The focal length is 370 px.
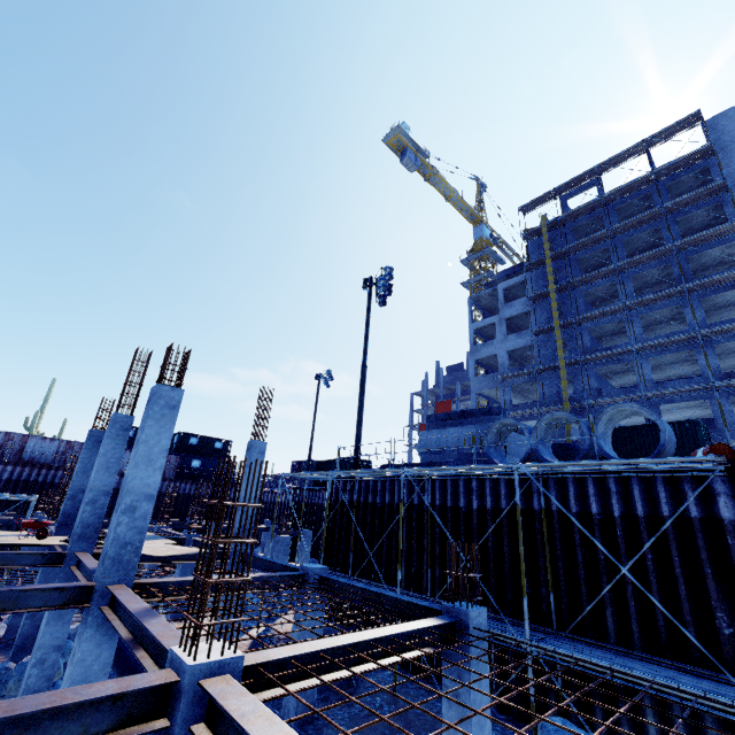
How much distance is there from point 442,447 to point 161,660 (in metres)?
14.3

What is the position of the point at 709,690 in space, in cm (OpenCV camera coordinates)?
(600, 568, 645)

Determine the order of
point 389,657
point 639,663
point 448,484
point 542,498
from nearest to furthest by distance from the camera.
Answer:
point 389,657 < point 639,663 < point 542,498 < point 448,484

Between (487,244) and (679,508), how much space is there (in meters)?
60.1

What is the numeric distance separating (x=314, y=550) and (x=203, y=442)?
66.7 feet

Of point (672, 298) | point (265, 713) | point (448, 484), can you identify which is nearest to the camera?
point (265, 713)

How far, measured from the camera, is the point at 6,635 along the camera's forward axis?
16.0 metres

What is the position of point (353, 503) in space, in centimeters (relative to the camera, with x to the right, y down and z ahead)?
(-63, 598, 1616)

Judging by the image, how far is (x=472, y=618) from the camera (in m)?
6.77

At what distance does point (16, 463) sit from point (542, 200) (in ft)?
180

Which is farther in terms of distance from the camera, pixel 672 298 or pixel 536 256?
pixel 536 256

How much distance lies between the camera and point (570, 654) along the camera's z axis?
7.71 meters

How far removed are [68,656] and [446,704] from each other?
50.0 feet

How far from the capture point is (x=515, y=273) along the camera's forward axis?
47.4 meters

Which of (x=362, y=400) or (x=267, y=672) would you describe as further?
(x=362, y=400)

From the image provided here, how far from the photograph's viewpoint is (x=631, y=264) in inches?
1280

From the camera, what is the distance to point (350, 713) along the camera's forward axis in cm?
986

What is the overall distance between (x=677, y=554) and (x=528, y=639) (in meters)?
3.80

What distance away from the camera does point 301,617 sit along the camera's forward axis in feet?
32.6

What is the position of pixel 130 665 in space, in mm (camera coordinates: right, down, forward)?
(-6609, 8306, 10242)

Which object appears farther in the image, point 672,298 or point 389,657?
point 672,298

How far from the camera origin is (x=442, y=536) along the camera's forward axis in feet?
41.3

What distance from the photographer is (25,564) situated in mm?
10148
